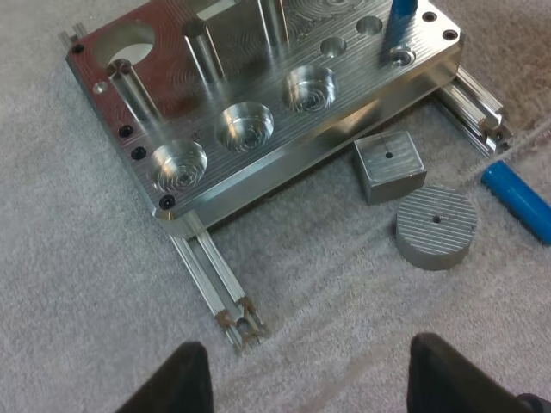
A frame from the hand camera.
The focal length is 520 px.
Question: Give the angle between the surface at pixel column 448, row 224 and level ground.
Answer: Around 1°.

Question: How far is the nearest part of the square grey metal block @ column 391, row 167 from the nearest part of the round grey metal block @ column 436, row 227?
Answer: Around 1.0 centimeters.

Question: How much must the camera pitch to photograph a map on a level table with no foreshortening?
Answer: Around 29°.

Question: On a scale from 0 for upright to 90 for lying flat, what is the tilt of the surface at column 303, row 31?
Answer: Around 89°.

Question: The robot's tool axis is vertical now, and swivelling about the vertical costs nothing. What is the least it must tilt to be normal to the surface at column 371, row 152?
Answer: Around 2°.

